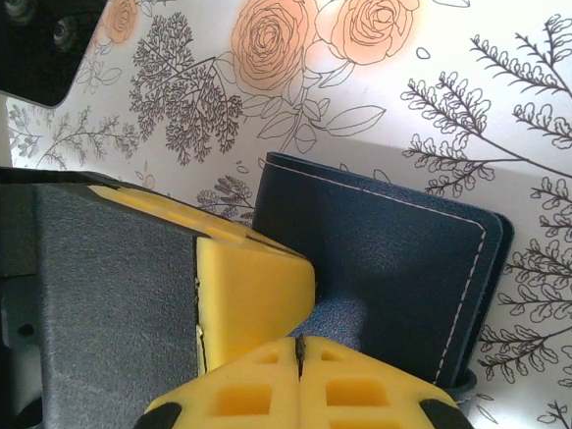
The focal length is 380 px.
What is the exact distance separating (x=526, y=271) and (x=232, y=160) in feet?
0.352

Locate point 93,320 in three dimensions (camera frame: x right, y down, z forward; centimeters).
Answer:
(-4.0, 2.2, 8.0)

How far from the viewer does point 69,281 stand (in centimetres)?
7.9

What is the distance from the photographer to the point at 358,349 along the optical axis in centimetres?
10.4

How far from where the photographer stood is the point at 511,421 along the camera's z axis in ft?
0.315

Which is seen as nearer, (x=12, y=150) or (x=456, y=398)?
(x=456, y=398)

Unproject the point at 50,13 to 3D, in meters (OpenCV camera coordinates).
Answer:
(-0.060, -0.052, 0.098)

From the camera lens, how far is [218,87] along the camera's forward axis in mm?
157

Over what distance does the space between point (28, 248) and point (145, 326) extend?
0.031m

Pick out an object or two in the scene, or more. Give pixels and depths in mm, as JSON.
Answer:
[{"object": "card holder", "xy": [399, 270], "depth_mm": 97}]

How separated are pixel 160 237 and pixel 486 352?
87 mm

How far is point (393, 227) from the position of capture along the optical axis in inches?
3.89

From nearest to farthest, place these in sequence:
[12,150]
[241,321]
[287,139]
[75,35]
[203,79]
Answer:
[241,321], [75,35], [287,139], [203,79], [12,150]

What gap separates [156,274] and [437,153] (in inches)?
3.11

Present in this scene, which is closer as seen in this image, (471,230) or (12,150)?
(471,230)

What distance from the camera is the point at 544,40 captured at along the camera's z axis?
0.293ft

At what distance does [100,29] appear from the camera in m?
0.213

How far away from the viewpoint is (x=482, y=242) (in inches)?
3.39
